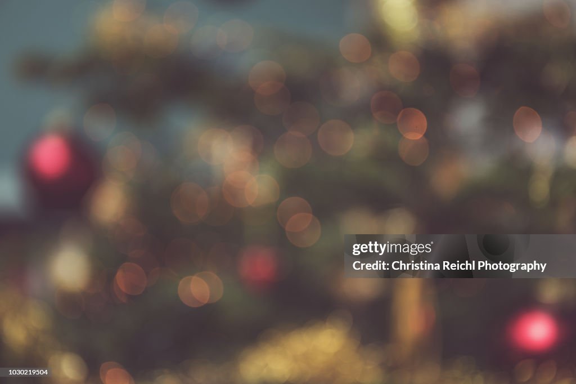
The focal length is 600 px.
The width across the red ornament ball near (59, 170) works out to 6.5 cm.
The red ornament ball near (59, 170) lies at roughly 50.6 cm from the camera.
